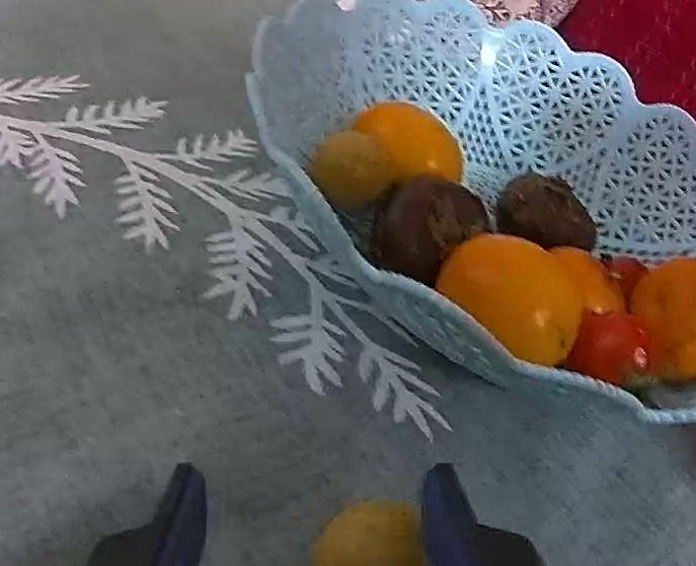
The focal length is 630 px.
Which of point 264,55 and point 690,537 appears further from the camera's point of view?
point 264,55

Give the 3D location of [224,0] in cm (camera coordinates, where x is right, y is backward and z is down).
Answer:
(-7.0, -33.7, -16.8)

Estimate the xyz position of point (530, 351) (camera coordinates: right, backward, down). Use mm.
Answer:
(47, -156, 17)

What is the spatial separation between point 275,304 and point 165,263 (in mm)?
36

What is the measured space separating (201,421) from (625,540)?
122 millimetres

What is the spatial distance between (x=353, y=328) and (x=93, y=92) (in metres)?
0.148

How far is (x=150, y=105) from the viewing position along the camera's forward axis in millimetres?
239

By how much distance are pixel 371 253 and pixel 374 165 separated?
27mm

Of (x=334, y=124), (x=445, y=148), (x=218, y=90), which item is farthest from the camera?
(x=218, y=90)

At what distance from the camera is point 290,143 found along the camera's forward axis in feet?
0.630

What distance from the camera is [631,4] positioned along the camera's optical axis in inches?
36.45

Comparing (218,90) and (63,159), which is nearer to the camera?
(63,159)

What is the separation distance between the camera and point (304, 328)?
18.1cm

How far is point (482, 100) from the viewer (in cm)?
27.9

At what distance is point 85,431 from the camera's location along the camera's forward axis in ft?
0.450

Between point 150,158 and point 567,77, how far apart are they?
19.7 centimetres

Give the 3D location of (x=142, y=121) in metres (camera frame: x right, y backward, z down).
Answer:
(-0.080, -0.231, -0.065)

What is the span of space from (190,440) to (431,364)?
77 mm

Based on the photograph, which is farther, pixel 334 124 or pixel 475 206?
pixel 334 124

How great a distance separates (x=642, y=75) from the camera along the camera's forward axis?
0.929m

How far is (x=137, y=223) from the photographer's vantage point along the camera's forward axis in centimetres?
19.0

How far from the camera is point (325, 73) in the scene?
0.762ft

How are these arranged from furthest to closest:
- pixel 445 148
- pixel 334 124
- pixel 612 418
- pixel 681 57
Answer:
pixel 681 57
pixel 334 124
pixel 445 148
pixel 612 418
